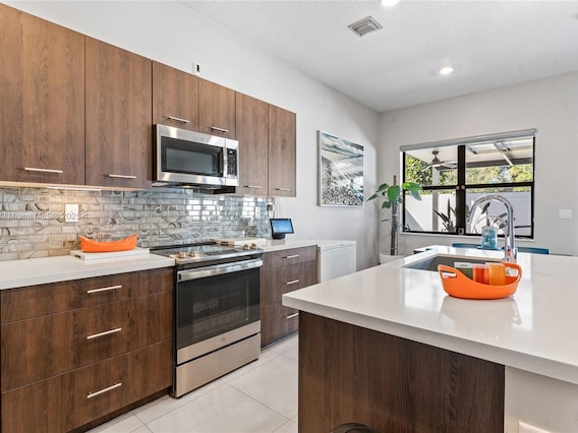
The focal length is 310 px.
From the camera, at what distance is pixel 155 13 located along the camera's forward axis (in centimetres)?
244

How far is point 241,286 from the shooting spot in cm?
241

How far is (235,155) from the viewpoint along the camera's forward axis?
265cm

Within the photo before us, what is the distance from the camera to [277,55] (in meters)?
3.50

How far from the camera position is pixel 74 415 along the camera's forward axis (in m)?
1.57

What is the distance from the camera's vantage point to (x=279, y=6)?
263 centimetres

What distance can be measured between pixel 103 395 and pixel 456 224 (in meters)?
4.83

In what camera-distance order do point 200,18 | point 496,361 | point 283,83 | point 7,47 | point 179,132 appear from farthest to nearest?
point 283,83, point 200,18, point 179,132, point 7,47, point 496,361

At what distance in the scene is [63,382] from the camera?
1.53 metres

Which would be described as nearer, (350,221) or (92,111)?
(92,111)

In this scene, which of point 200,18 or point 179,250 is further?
point 200,18

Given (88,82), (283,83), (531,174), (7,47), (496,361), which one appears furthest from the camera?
(531,174)

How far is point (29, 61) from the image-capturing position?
1.61 metres

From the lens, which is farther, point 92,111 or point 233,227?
point 233,227

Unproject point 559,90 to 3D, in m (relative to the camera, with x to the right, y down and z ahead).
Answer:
(3.31, -1.54, 4.01)

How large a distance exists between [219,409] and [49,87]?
2.10 m

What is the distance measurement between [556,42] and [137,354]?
458 centimetres

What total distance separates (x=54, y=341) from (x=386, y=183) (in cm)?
494

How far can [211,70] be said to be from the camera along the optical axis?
287 centimetres

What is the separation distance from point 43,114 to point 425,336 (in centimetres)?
208

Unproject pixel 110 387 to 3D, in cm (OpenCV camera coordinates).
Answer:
(-99, 95, 170)

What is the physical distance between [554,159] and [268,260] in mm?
3880

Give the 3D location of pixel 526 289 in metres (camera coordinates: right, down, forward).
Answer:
(0.91, 0.28, 1.25)
